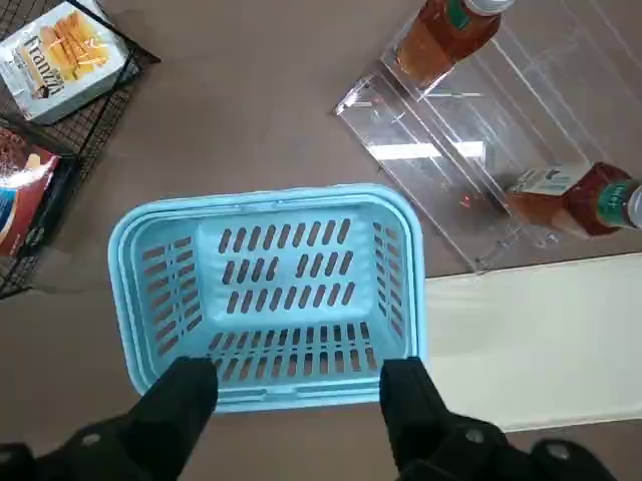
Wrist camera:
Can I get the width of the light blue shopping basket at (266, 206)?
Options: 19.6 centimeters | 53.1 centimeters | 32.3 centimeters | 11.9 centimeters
32.3 centimeters
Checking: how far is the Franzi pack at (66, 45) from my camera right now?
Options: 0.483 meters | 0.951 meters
0.483 meters
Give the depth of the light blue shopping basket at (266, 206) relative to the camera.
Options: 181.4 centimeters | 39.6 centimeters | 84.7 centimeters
39.6 centimeters
